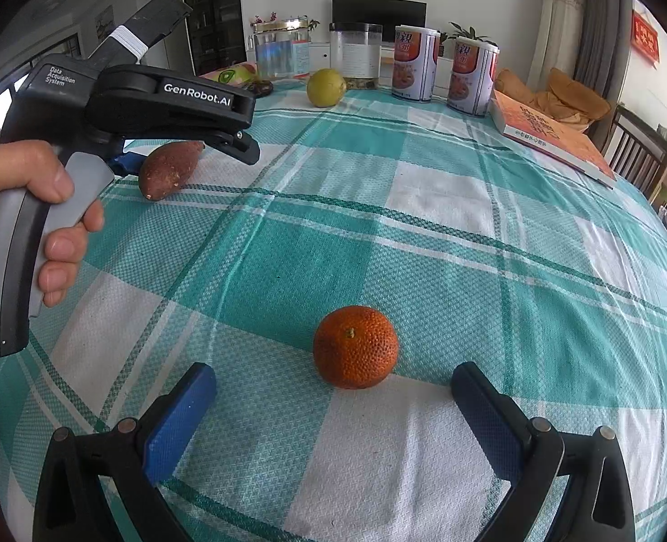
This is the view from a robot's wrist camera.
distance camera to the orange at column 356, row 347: 3.6 inches
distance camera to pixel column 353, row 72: 13.8 inches
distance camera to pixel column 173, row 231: 6.4 inches
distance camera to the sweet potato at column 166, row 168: 6.7 inches
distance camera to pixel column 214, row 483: 3.0 inches
